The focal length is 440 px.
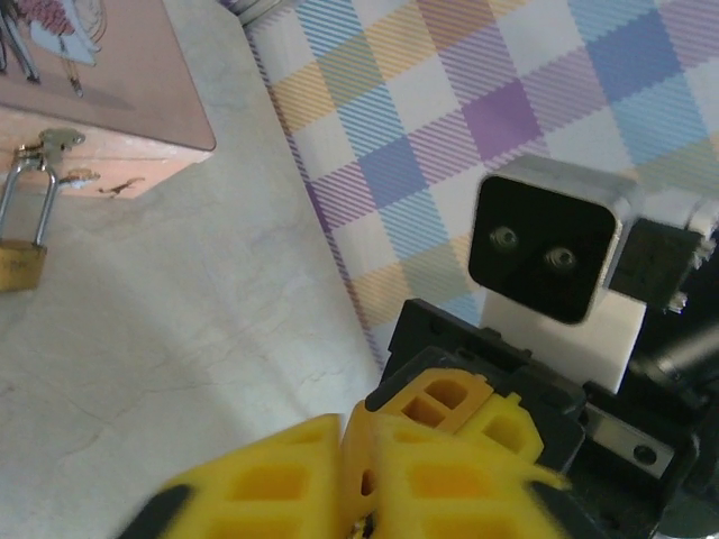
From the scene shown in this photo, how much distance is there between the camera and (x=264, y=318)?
458 mm

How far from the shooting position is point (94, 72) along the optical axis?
0.245 meters

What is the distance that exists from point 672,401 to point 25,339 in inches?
12.65

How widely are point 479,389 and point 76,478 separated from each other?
23.4 centimetres

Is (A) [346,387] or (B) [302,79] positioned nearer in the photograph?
(A) [346,387]

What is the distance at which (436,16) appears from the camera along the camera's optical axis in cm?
64.6

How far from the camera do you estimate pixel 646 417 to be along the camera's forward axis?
0.460 ft

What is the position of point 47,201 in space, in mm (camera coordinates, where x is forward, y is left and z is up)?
(239, 167, 38)

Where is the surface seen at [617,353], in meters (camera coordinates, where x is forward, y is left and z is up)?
(0.144, -0.087, -0.027)

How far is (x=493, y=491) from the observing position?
0.217 feet

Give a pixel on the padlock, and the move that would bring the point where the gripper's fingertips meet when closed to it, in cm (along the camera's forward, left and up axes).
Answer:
(20, 264), offset (14.2, 18.0, 3.9)

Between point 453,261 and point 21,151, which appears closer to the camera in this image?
point 21,151

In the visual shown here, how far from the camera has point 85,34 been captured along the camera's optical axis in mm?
249

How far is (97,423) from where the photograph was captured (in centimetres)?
26.2

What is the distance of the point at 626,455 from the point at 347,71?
2.241ft

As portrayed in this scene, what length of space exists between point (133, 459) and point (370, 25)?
663mm

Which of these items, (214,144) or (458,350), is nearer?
(458,350)

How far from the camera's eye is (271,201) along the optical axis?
22.21 inches
